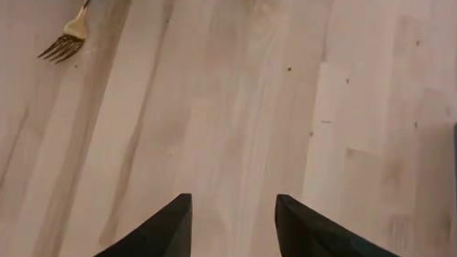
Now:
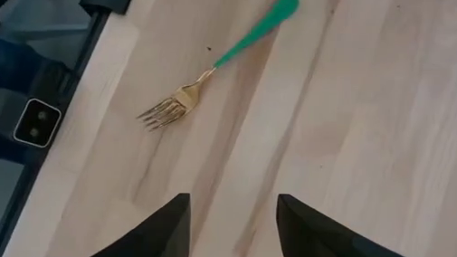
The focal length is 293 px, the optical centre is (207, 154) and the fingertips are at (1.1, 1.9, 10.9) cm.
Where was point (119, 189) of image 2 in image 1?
out of view
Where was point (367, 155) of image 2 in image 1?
[205, 142]
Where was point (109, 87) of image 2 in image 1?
out of view
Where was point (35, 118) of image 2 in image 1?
out of view
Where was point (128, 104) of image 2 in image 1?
out of view
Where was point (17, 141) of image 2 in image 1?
out of view
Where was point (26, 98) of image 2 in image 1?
out of view
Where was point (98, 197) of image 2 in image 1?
out of view
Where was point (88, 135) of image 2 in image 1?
out of view
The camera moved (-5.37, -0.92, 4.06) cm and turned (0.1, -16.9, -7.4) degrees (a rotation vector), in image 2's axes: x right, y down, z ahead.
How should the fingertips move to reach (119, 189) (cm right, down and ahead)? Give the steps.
In image 1: out of view, so can't triangulate
Depth by eye ≈ 29.8 cm
Right of the camera ≈ -9.1 cm
Down from the camera ≈ 3.5 cm
From the fingertips = (right, down, depth) - fingertips = (-9.1, 3.5, 29.8) - (1.1, 1.9, 10.9) = (-10.2, 1.6, 18.9) cm
Between the fingers? no
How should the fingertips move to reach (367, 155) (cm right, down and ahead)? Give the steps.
In image 1: (205, 142)
Lens distortion: small
With the camera's turn undone = (205, 142) rotated by (-0.1, 16.9, 7.4) degrees = (295, 148)
Shift in x = 295 - 367 = -72 px
Pixels from centre = 295 - 207 = 88 px
Depth = (focal length × move right - pixels from centre × move ahead) / shift = (293 × (-5.37) - 88 × 4.06) / (-72) = (-1573.41 - 357.28) / (-72) = -1930.69 / (-72) = 26.8 cm
Right of the camera = (x - centre x) × depth / focal length = (367 - 207) × 26.8 / 293 = 14.6 cm
Down from the camera = (y - centre y) × depth / focal length = (155 - 154) × 26.8 / 293 = 0.1 cm
From the fingertips = (right, down, depth) - fingertips = (14.6, 0.1, 26.8) - (1.1, 1.9, 10.9) = (13.5, -1.8, 15.9) cm
Between the fingers? no
